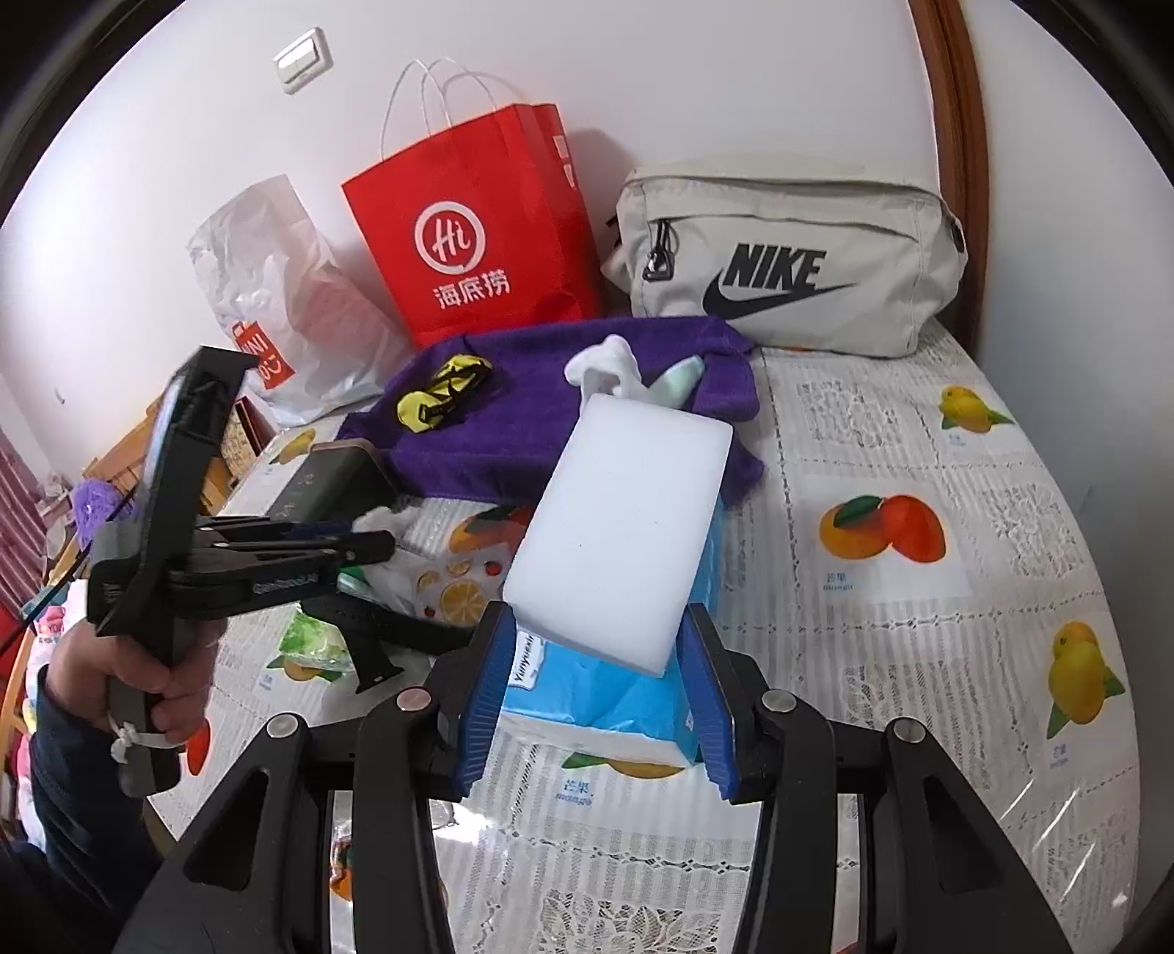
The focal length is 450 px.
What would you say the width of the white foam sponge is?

48 mm

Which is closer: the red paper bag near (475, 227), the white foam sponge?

The white foam sponge

